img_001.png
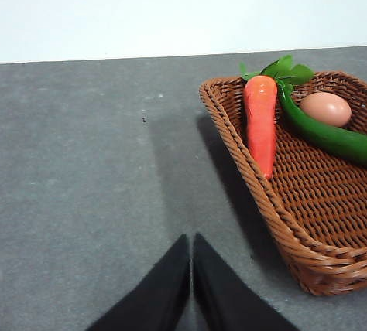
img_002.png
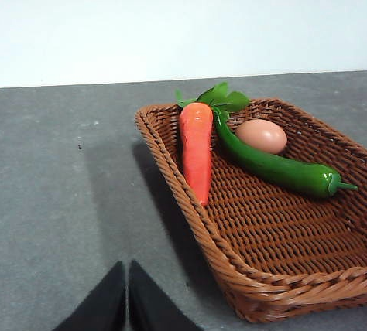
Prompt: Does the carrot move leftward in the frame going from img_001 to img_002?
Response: yes

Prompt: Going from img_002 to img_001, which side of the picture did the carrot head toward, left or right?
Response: right

